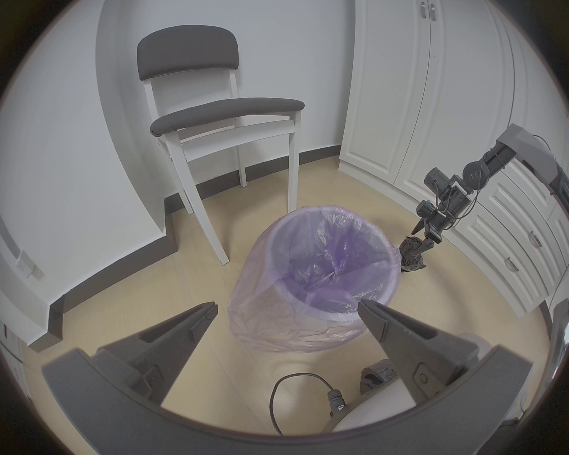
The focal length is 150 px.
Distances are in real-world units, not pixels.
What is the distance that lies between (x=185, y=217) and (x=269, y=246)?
61.1 cm

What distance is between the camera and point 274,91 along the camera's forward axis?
62.1 cm

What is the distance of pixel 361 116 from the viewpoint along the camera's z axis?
67.6cm

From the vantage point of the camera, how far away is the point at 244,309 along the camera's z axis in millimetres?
206

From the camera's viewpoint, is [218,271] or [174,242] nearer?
[218,271]

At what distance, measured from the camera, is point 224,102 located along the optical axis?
0.23 meters

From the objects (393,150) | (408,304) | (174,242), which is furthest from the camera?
(393,150)

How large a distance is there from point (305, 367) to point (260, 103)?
24.07 inches

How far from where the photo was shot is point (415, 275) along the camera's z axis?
0.45m

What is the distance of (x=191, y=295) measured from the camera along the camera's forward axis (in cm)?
40.8

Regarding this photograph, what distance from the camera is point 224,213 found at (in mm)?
675

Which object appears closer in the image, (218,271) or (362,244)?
(362,244)

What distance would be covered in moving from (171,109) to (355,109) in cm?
90.7

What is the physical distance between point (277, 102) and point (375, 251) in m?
0.39

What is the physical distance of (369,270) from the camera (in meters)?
0.22

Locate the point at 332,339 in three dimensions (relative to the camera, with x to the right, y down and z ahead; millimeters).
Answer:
(64, 147, 171)

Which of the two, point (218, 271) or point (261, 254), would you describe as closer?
point (261, 254)

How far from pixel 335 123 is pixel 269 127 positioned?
96.1 centimetres

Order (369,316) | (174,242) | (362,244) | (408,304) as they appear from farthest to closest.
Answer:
(174,242) > (408,304) > (362,244) > (369,316)

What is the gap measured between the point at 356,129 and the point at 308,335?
99.2 centimetres

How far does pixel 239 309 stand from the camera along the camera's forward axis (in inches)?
8.23

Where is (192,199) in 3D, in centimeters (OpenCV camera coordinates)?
(-19.8, -6.2, 29.9)

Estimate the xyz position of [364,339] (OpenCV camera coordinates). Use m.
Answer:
(0.215, 0.298, 0.325)
